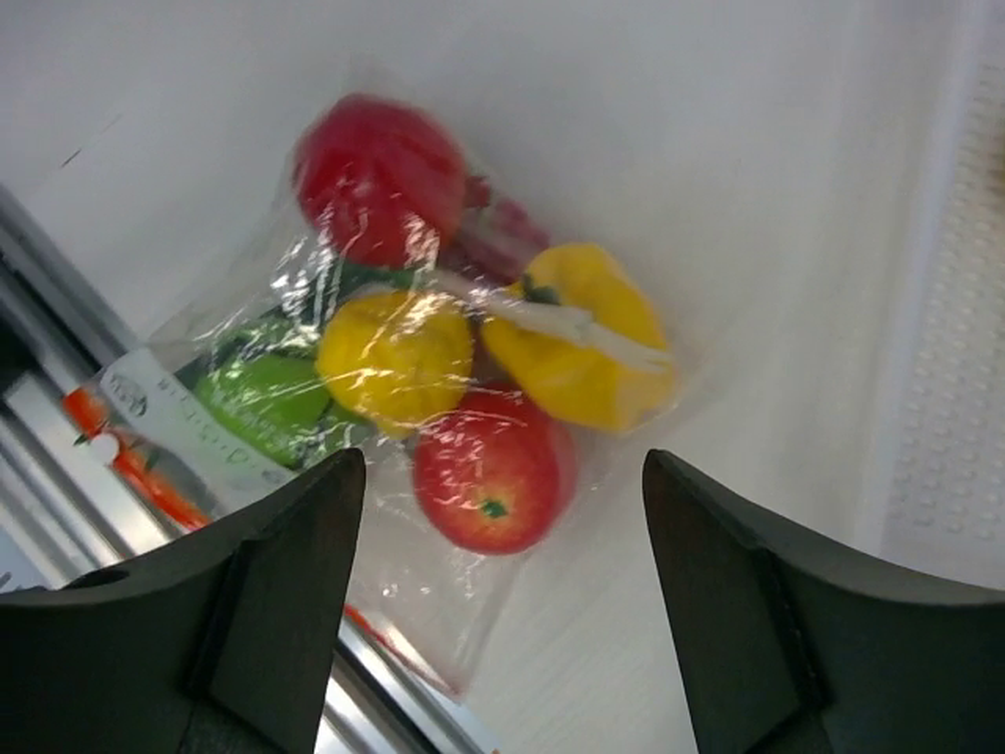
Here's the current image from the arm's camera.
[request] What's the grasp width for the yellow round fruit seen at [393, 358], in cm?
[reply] 6.5 centimetres
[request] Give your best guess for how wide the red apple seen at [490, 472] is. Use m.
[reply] 0.069 metres
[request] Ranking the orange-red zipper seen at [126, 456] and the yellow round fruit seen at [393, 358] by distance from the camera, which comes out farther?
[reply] the orange-red zipper
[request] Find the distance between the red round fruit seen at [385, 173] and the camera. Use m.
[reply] 0.252 metres
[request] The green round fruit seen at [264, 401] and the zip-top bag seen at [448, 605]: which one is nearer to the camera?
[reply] the green round fruit
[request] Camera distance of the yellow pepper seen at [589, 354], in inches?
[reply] 9.8 inches
